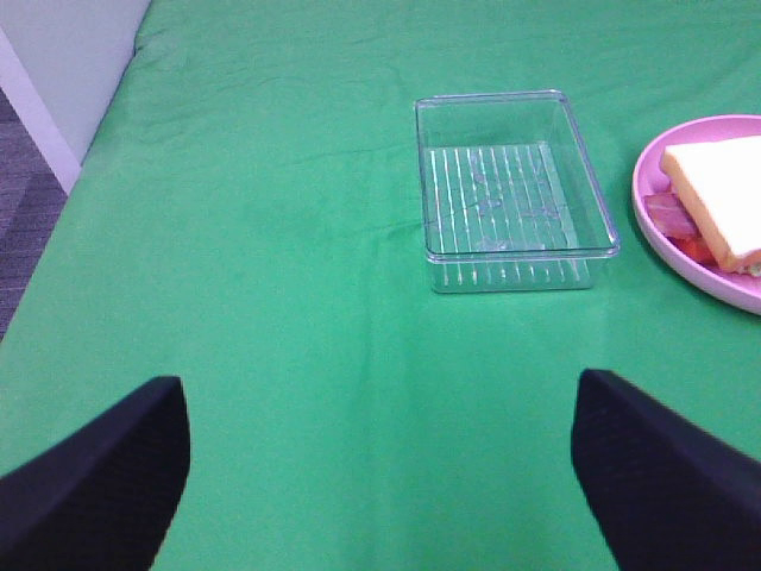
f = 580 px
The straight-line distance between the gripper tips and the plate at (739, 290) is 37.3 centimetres.
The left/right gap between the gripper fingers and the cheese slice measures 25.6 centimetres to the right.
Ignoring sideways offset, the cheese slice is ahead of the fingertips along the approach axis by 32.9 centimetres.
